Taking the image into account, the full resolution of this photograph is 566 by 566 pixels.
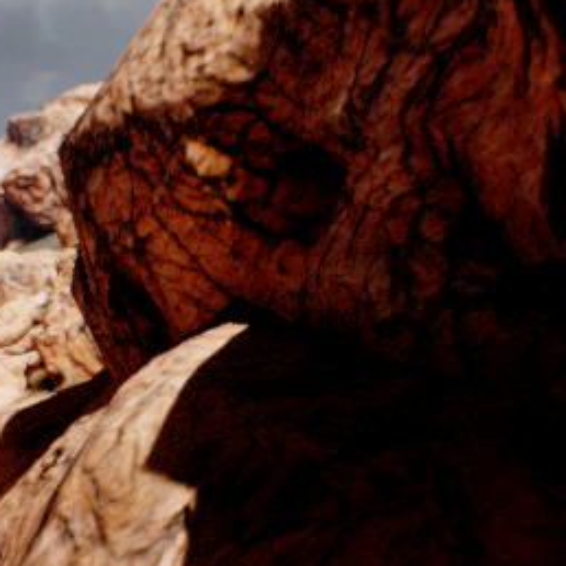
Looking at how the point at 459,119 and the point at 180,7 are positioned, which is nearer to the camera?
the point at 459,119

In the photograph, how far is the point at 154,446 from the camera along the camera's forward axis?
29.0 ft

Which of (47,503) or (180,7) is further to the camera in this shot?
(180,7)

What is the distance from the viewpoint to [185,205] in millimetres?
13323

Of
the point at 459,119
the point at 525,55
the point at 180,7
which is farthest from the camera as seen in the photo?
the point at 180,7

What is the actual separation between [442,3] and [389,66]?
42.4 inches

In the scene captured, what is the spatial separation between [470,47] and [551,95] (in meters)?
1.90

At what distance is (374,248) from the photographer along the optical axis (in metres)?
10.5

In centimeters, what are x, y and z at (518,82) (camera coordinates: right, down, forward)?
(271, -225, 844)

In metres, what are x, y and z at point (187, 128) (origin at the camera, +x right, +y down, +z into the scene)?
(-1.71, -2.69, 13.12)

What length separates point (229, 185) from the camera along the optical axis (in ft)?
42.5

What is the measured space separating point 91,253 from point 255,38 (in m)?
6.34

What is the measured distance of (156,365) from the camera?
37.9ft

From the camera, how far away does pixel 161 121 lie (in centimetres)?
1373

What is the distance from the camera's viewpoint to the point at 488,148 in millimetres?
8858

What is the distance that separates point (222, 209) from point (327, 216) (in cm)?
194

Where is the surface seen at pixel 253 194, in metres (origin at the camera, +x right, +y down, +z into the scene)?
(-0.53, -1.52, 12.91)

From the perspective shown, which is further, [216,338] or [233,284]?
[233,284]

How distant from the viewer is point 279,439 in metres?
7.65

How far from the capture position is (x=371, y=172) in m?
10.7

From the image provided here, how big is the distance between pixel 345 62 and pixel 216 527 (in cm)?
750

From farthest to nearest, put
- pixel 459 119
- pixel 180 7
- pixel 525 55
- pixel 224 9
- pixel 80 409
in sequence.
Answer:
1. pixel 80 409
2. pixel 180 7
3. pixel 224 9
4. pixel 459 119
5. pixel 525 55

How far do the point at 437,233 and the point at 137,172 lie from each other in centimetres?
700
